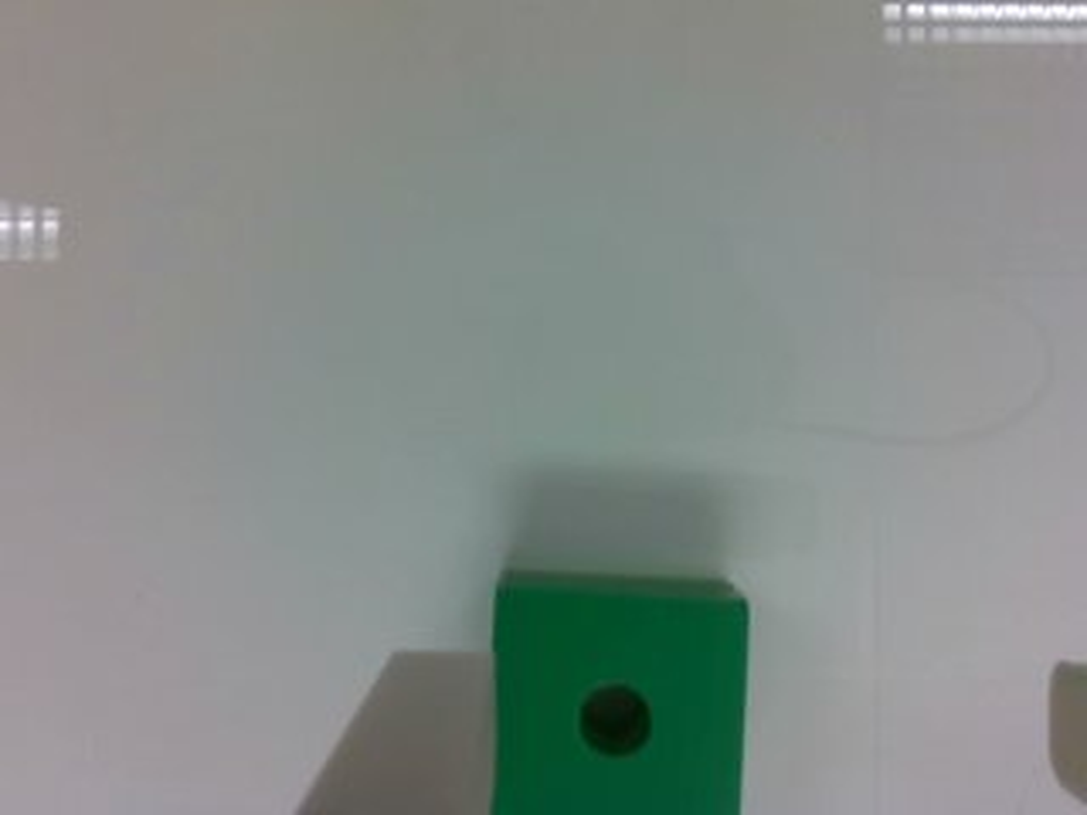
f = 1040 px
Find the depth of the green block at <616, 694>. roughly 10.2 inches
